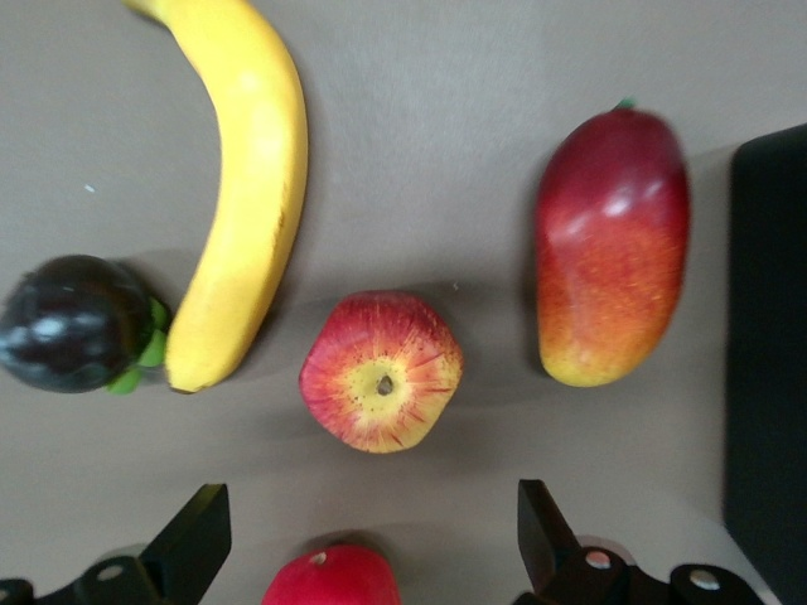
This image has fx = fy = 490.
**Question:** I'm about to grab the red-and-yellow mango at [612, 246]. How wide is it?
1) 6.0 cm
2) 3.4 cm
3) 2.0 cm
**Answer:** 1

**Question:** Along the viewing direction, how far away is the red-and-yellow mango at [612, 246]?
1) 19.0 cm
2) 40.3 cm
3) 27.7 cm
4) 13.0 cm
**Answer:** 1

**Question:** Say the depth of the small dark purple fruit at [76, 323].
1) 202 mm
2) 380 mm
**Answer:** 1

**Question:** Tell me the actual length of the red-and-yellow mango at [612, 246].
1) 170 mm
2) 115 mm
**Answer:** 2

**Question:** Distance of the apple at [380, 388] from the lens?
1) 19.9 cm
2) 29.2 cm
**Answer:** 1

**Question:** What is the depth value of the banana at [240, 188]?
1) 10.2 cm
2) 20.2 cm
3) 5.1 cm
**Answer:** 2

